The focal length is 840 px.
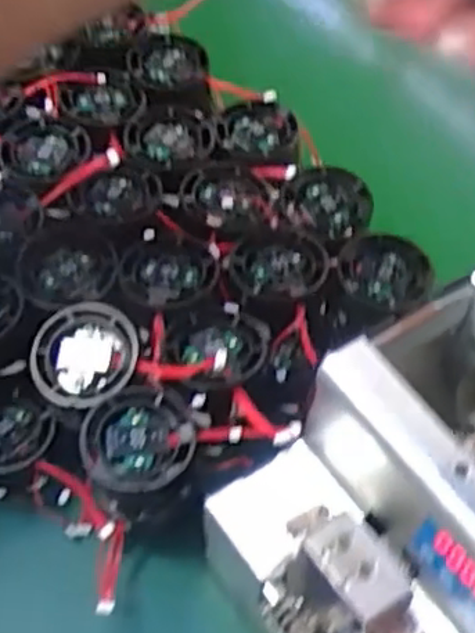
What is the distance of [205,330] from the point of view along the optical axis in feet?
1.412

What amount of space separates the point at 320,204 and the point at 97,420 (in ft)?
0.605

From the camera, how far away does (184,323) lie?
435 mm

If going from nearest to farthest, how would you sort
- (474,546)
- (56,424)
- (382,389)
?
(474,546) < (382,389) < (56,424)

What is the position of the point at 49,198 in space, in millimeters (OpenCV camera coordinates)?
(-104, -64, 475)

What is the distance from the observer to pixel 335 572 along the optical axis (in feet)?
1.075

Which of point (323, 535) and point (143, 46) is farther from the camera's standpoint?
point (143, 46)

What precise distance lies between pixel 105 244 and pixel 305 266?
0.353 feet

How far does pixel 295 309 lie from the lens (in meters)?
0.448

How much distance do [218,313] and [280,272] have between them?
1.75 inches

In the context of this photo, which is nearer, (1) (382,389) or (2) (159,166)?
(1) (382,389)

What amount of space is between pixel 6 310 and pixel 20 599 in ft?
0.515

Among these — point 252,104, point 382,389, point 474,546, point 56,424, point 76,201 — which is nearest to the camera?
point 474,546

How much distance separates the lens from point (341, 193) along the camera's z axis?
490 millimetres

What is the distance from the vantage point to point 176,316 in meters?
0.436

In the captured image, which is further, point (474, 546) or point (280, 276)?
point (280, 276)

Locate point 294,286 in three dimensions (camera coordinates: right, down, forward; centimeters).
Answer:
(3.0, -1.6, 44.5)

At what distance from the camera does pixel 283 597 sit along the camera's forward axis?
35.1cm

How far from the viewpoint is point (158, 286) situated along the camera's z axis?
17.57 inches

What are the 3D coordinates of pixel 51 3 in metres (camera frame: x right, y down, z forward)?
(-0.070, -0.117, 0.334)

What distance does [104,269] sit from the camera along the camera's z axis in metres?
0.450

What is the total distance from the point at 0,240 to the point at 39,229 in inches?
0.85

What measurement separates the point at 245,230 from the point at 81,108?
134mm
